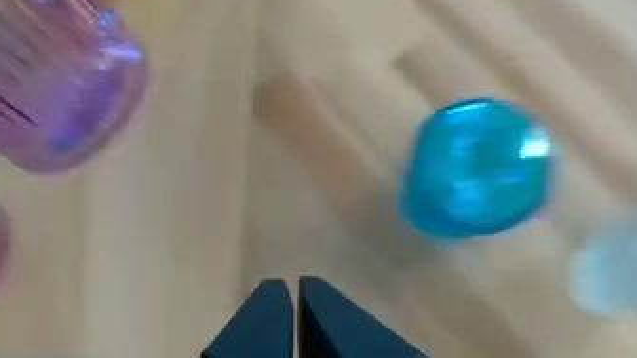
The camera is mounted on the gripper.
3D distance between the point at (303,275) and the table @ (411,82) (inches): 6
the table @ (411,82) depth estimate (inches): 16
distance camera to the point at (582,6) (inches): 17
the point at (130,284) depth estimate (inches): 13
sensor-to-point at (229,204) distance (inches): 14
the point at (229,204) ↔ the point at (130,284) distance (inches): 3
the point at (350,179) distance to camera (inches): 16
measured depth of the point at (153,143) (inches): 14
